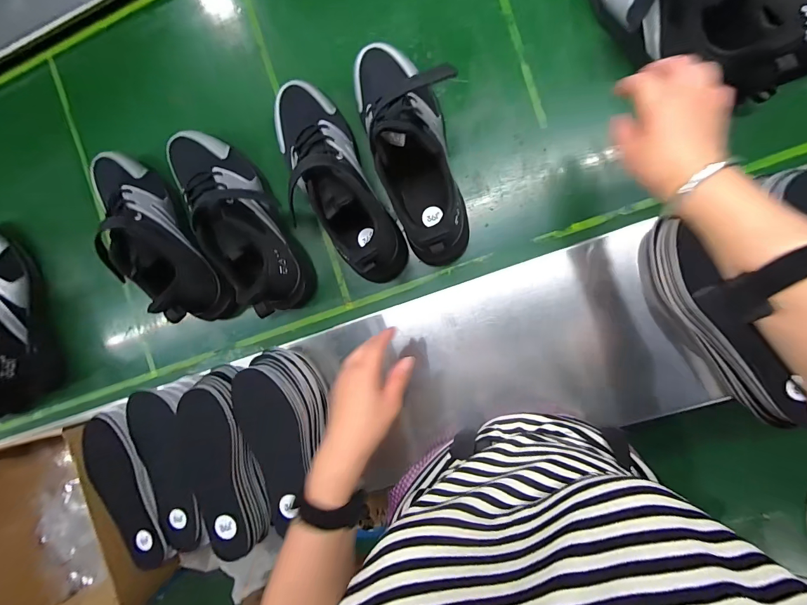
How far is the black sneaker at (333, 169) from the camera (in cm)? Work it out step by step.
Edges: (281, 85), (381, 283)
Actual span across the view ≈ 28.1 cm
Apparent span = √((381 - 281)² + (283 - 85)²) = 222 px
Focal length ≈ 360 px
Depth = focal length · actual span / apparent span = 360 · 28.1 / 222 = 45.6 cm
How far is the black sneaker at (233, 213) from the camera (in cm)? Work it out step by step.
Edges: (186, 130), (288, 310)
Actual span across the view ≈ 27.4 cm
Apparent span = √((288 - 186)² + (310 - 130)²) = 207 px
Depth = focal length · actual span / apparent span = 360 · 27.4 / 207 = 47.7 cm
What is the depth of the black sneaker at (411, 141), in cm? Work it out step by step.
Edges: (402, 54), (421, 260)
Actual span across the view ≈ 24.9 cm
Apparent span = √((421 - 402)² + (260 - 54)²) = 207 px
Depth = focal length · actual span / apparent span = 360 · 24.9 / 207 = 43.3 cm
